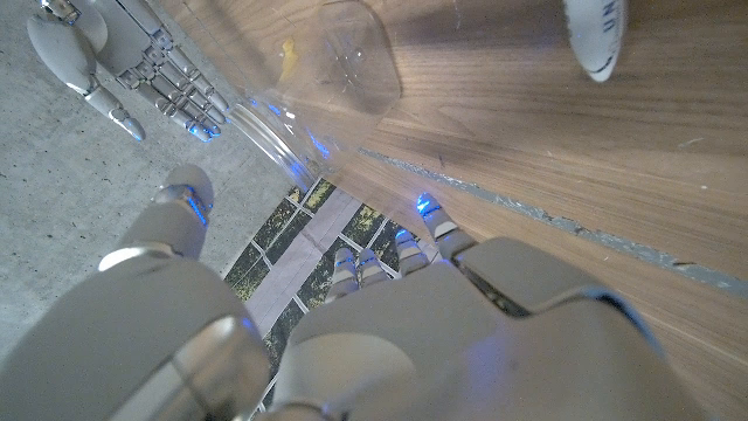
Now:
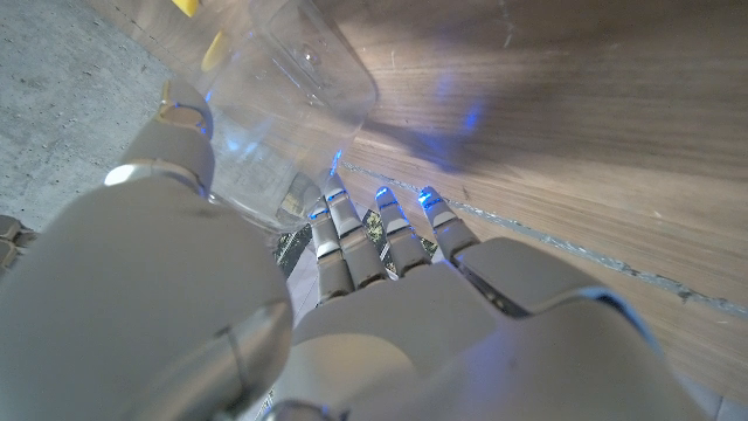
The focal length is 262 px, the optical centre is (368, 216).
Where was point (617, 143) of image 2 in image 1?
[519, 95]
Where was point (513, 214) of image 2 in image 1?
[473, 176]
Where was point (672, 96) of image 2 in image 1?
[535, 59]
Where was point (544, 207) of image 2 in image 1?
[491, 163]
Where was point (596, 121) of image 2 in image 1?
[506, 79]
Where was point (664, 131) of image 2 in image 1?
[537, 84]
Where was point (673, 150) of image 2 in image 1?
[544, 97]
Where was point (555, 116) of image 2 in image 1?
[487, 77]
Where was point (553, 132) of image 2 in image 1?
[487, 91]
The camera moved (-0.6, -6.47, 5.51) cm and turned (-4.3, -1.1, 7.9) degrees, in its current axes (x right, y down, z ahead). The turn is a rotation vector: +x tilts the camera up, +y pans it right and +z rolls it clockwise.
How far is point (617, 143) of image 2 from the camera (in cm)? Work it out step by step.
Match in image 1: (519, 95)
Lens distortion: small, but non-square pixels can throw off triangulation
Depth by eye ≈ 9.1 cm
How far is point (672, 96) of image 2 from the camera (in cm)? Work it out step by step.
Match in image 1: (535, 59)
Lens distortion: small, but non-square pixels can throw off triangulation
Depth by eye ≈ 7.1 cm
